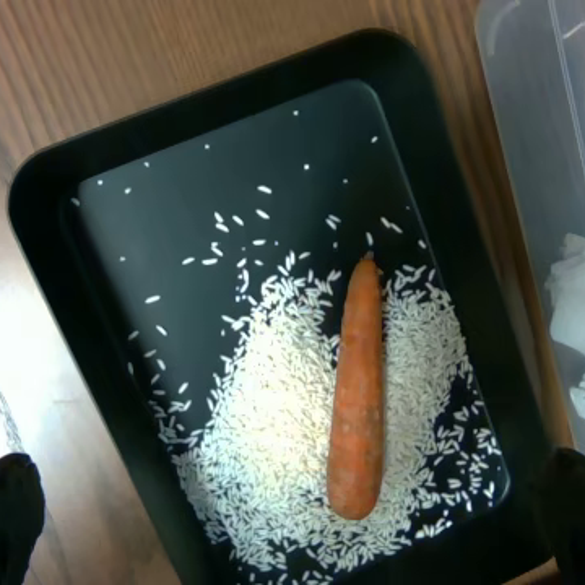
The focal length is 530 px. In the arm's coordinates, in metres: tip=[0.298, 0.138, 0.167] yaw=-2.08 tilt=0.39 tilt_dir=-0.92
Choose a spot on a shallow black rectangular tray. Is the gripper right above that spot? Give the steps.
Shallow black rectangular tray: at (355, 82)
Where the gripper would land: (225, 325)
Error right in the image ≈ 0.062 m
Error up in the image ≈ 0.122 m
Image right, in the arm's axes = (cos(yaw), sin(yaw)) = (cos(-2.08), sin(-2.08)) = (-0.487, -0.873)
Image up, in the arm's axes = (-sin(yaw), cos(yaw)) = (0.873, -0.487)
Move = error right * image right + error up * image up = 0.062 * (-0.487, -0.873) + 0.122 * (0.873, -0.487) = (0.076, -0.114) m
Target = tip + move = (0.298, 0.138) + (0.076, -0.114) = (0.374, 0.024) m
Length of the move = sqrt(0.076^2 + (-0.114)^2) = 0.137 m
Lined up (within 0.02 m)? 0.137 >= 0.02, so no
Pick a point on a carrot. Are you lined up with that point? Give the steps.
Carrot: at (358, 421)
Where the gripper would land: (225, 325)
Error right in the image ≈ 0.062 m
Error up in the image ≈ -0.043 m
Image right, in the arm's axes = (cos(yaw), sin(yaw)) = (cos(-2.08), sin(-2.08)) = (-0.487, -0.873)
Image up, in the arm's axes = (-sin(yaw), cos(yaw)) = (0.873, -0.487)
Move = error right * image right + error up * image up = 0.062 * (-0.487, -0.873) + (-0.043) * (0.873, -0.487) = (-0.068, -0.033) m
Target = tip + move = (0.298, 0.138) + (-0.068, -0.033) = (0.230, 0.105) m
Length of the move = sqrt((-0.068)^2 + (-0.033)^2) = 0.076 m
Lined up (within 0.02 m)? 0.076 >= 0.02, so no
